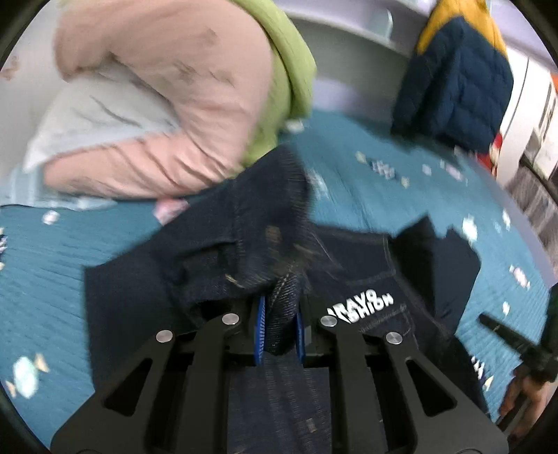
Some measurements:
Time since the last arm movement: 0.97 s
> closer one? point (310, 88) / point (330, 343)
point (330, 343)
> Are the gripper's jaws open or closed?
Slightly open
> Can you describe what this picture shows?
A black gripper reaches over dark clothing lying on a bed with a patterned blue sheet, with pillows behind it and part of a person's hand at the right.
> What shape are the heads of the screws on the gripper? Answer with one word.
Round
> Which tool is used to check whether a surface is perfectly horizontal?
A spirit level
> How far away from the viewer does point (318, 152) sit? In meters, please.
0.528
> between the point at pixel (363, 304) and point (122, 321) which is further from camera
point at pixel (363, 304)
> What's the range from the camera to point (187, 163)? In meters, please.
0.278
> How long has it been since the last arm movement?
0.97 s
